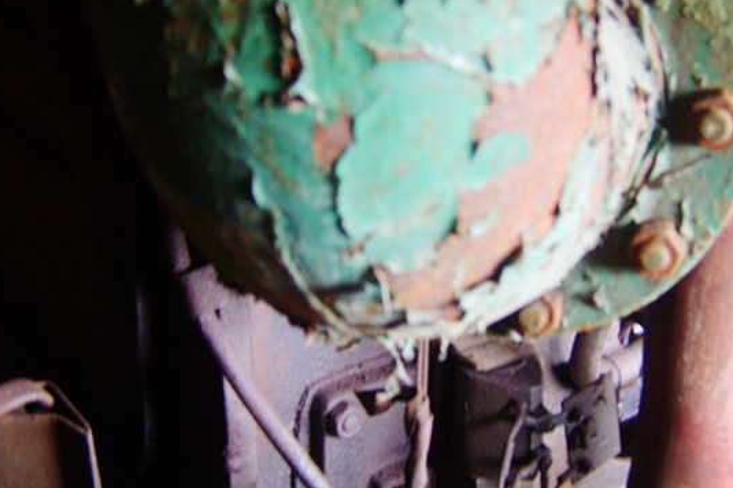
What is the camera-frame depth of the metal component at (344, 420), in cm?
76.0
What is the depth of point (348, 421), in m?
0.751
